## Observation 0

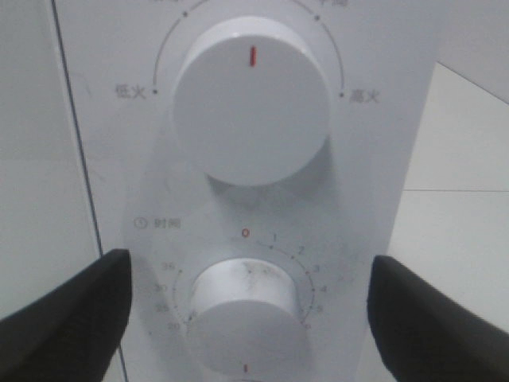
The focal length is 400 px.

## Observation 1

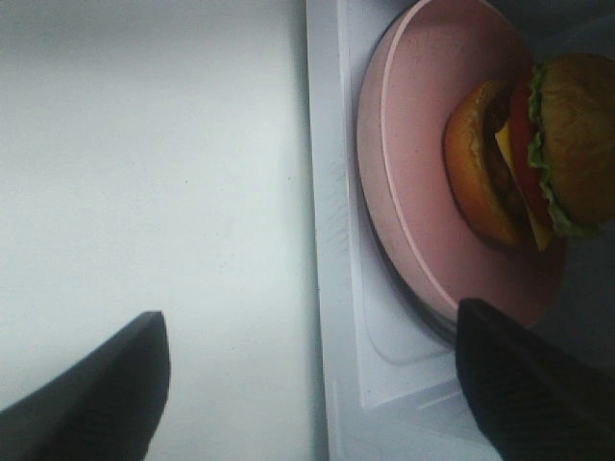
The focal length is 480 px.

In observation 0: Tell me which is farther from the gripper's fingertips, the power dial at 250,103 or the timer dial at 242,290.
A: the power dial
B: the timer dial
A
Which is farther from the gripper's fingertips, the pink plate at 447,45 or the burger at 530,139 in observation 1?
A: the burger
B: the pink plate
B
